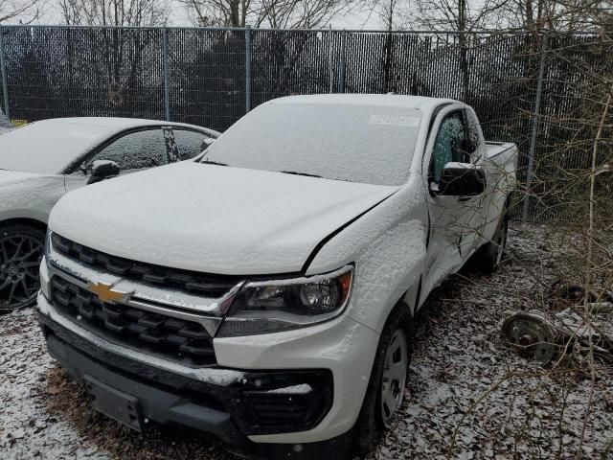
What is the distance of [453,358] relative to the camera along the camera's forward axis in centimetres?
358

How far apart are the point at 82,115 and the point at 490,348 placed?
8.22m

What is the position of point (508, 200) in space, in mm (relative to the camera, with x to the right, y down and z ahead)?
(2230, -323, 5613)

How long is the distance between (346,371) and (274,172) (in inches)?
59.4

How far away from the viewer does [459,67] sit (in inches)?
309

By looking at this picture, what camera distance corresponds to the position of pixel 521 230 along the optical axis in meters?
7.37

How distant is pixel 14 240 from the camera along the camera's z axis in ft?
12.3

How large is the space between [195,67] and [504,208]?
5663 millimetres

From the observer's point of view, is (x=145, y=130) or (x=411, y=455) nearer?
(x=411, y=455)

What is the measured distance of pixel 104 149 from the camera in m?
4.37

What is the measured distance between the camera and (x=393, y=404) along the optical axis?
262 cm

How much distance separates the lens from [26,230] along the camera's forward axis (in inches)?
149

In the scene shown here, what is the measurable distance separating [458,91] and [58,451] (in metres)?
7.30

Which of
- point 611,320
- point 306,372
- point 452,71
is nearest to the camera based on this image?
point 306,372

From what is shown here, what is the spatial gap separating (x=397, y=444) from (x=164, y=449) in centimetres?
116

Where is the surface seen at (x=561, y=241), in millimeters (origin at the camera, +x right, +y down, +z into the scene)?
(2207, 104, 4387)

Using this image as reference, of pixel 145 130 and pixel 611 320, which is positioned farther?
pixel 145 130

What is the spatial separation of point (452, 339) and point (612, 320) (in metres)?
1.31

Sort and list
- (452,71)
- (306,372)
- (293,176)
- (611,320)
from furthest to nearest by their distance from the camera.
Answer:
(452,71), (611,320), (293,176), (306,372)

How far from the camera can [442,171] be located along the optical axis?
3.06 m

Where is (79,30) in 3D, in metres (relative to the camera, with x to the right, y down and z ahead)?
(-4.06, -3.58, 9.09)

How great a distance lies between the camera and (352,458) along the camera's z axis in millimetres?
2314

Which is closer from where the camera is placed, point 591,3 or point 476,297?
point 591,3
